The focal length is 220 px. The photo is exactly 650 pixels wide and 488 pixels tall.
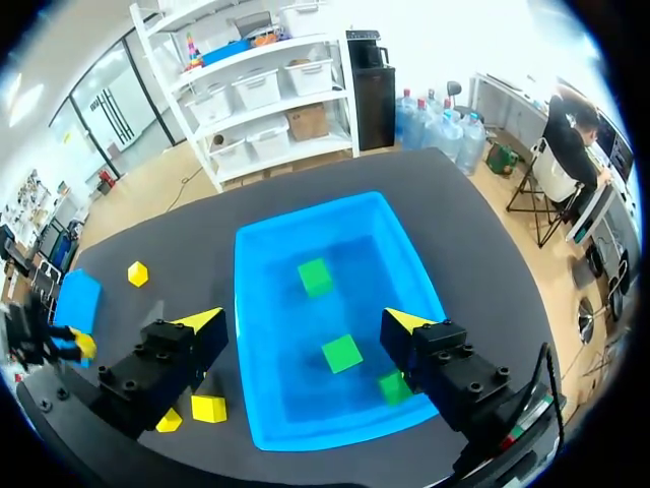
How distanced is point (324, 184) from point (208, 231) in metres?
0.219

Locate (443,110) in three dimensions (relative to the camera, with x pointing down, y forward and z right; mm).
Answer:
(-924, 1144, 953)

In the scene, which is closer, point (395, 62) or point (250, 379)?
point (250, 379)

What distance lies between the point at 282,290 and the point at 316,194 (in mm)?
170

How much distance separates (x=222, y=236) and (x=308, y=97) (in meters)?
1.206

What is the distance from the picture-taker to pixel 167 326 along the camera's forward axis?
70 mm

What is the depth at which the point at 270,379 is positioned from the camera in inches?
7.02

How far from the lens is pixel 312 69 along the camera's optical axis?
99.7 centimetres

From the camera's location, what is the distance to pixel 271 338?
218mm

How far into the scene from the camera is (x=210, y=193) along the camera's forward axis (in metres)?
1.680

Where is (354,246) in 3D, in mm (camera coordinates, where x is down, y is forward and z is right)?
(12, 268, 54)

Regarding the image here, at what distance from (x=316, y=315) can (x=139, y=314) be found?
316mm

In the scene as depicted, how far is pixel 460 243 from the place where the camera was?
24.5cm

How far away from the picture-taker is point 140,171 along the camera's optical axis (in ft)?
8.623

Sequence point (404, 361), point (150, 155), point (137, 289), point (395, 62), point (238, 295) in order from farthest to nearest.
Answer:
point (150, 155), point (395, 62), point (137, 289), point (238, 295), point (404, 361)

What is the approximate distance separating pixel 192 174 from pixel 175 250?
204.8cm

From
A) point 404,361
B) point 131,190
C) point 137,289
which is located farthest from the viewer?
point 131,190

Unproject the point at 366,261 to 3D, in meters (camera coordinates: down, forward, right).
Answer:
(0.030, 0.254, 0.065)

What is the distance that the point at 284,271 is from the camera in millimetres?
266

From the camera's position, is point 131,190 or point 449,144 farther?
point 131,190

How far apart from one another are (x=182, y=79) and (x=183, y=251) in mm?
1292

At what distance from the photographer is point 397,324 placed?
9.2 centimetres

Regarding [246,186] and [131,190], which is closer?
[246,186]
